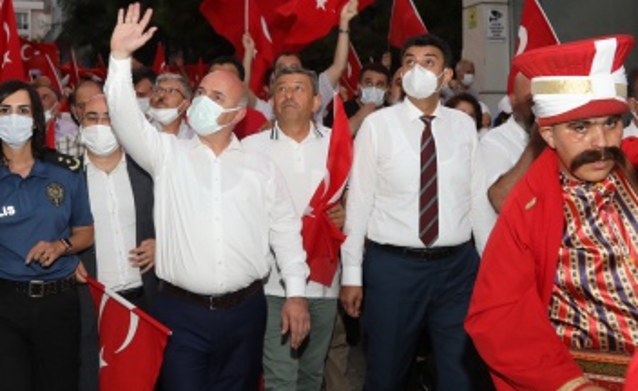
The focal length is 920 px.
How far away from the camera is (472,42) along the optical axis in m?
15.4

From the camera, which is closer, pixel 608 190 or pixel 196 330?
pixel 608 190

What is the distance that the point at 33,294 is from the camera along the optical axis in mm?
4285

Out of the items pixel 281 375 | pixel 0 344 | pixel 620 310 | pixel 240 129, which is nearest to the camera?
pixel 620 310

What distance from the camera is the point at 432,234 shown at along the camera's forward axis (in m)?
4.97

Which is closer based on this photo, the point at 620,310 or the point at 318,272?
the point at 620,310

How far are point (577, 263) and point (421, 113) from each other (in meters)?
2.33

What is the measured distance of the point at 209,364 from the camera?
4351 millimetres

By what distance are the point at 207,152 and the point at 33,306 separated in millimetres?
1108

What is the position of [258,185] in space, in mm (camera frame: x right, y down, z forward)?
(-302, -50, 4521)

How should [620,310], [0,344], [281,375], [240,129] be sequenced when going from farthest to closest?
[240,129] > [281,375] > [0,344] > [620,310]

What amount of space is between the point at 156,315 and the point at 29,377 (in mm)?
664

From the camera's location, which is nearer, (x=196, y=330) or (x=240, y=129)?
(x=196, y=330)

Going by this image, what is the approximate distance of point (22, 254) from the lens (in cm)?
426

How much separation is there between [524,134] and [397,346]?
1585mm

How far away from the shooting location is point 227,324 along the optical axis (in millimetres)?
4337

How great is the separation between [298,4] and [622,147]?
4.68 meters

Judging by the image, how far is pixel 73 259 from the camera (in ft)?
14.7

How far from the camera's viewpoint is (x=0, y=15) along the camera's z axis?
7.97 m

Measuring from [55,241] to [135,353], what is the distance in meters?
0.66

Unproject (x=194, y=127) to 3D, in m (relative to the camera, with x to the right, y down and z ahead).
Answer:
(-0.61, -0.33, 4.43)

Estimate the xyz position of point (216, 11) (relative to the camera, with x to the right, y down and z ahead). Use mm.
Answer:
(-933, -1678, 8240)

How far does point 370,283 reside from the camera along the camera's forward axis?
5.12 metres
